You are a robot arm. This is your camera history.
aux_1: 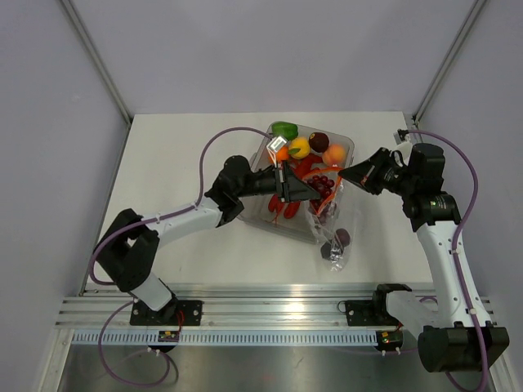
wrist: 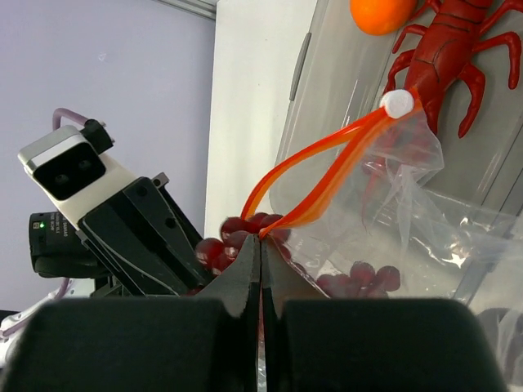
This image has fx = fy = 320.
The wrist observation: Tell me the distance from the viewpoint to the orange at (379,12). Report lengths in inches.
around 14.6 inches

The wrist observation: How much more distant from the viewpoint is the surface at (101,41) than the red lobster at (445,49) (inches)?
around 18.0 inches

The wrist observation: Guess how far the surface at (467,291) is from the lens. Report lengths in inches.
around 12.9 inches

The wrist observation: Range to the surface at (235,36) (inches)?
around 30.9 inches

